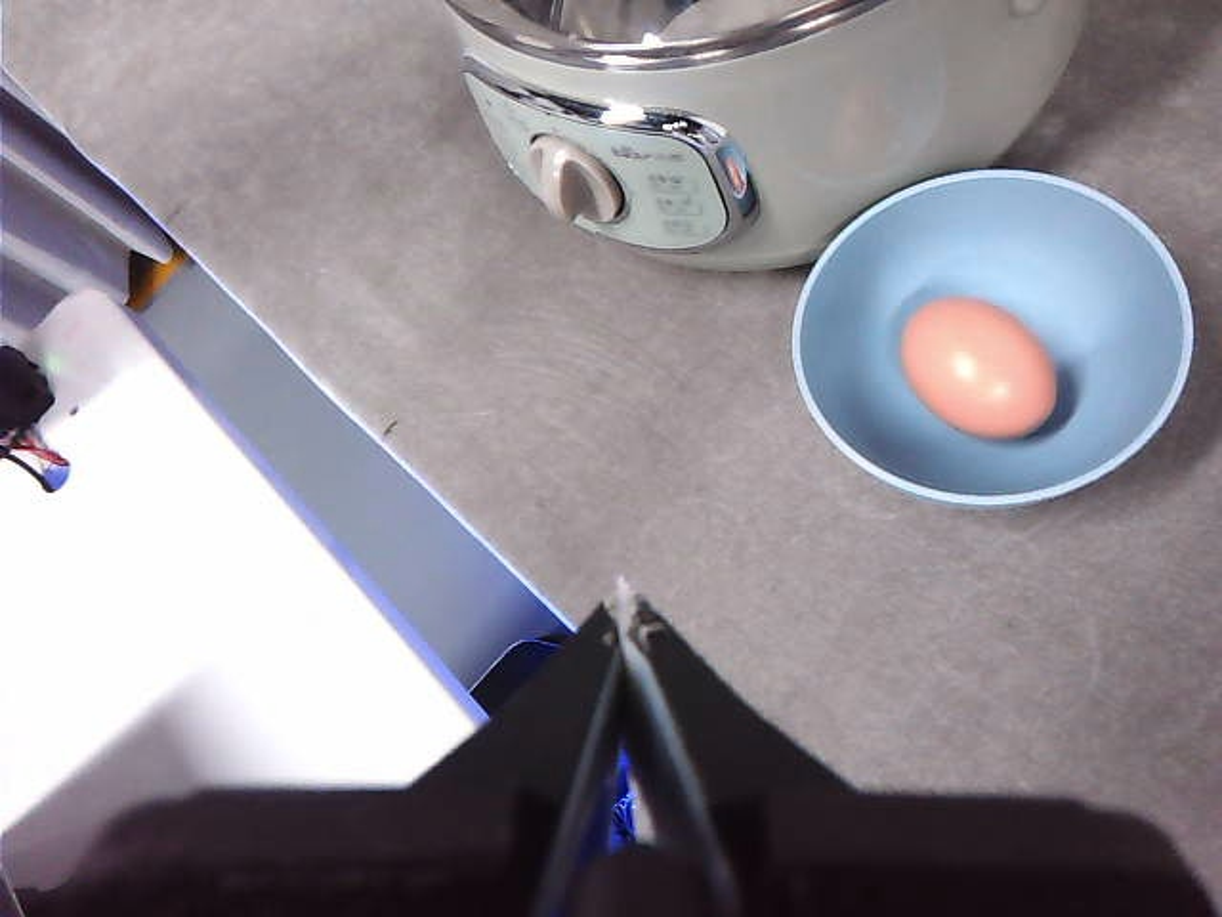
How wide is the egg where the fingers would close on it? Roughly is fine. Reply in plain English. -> The width across the egg works out to 0.06 m.
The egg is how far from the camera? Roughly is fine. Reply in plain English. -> The distance from the camera to the egg comes out to 0.30 m.
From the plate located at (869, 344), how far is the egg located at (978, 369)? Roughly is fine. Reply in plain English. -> The distance of the plate from the egg is about 0.05 m.
